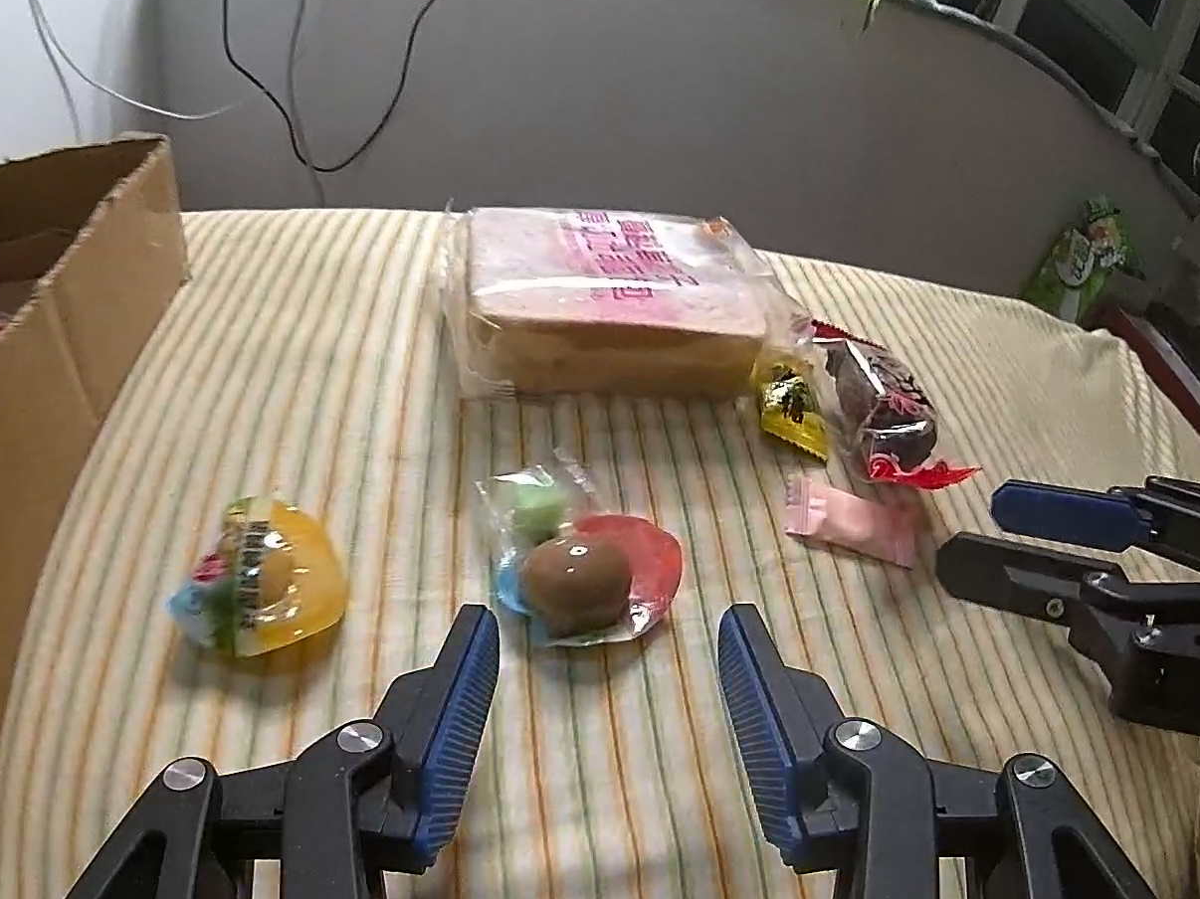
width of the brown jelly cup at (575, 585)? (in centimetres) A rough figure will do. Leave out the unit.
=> 3
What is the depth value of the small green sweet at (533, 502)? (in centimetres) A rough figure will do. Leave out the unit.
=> 16
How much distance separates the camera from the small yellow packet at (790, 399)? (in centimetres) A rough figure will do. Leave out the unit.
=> 21
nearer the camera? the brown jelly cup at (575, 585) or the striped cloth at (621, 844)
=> striped cloth
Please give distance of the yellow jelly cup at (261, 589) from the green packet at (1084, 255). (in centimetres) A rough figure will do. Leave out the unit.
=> 102
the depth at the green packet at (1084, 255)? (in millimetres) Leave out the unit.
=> 672
